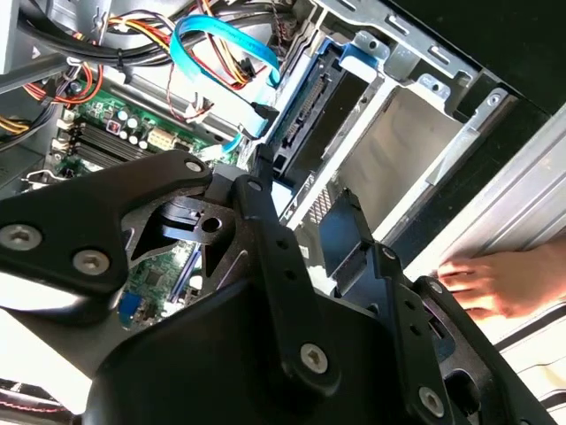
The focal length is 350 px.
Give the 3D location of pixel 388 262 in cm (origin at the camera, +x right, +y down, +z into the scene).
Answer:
(3.5, 1.7, 11.5)

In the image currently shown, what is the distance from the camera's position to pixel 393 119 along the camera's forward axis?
10.90 inches

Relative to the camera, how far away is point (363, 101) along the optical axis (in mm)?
166

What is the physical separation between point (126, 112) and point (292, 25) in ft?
0.515

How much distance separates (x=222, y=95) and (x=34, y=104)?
0.263 metres

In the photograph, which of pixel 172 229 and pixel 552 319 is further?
pixel 552 319

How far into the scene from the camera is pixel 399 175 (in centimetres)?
23.1

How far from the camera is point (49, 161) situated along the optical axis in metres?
0.334

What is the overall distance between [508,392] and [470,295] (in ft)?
1.115

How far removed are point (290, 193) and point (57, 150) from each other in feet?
0.830

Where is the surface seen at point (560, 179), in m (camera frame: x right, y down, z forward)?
(0.291, -0.033, 0.362)

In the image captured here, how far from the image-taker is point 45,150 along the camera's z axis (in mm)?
330

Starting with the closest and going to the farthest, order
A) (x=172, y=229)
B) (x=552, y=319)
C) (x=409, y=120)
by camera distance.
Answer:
(x=172, y=229)
(x=409, y=120)
(x=552, y=319)

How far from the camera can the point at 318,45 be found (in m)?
0.162

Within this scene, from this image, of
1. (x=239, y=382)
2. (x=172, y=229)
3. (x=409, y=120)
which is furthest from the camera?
(x=409, y=120)

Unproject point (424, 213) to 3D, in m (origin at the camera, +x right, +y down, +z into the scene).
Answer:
(0.071, 0.001, 0.175)

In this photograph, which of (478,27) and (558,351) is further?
(558,351)

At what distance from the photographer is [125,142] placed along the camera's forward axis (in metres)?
0.311

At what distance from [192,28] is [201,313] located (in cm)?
14.4

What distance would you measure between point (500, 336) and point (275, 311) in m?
0.572

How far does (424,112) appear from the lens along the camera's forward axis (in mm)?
231

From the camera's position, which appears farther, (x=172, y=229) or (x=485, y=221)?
(x=485, y=221)

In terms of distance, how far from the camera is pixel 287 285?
78 millimetres
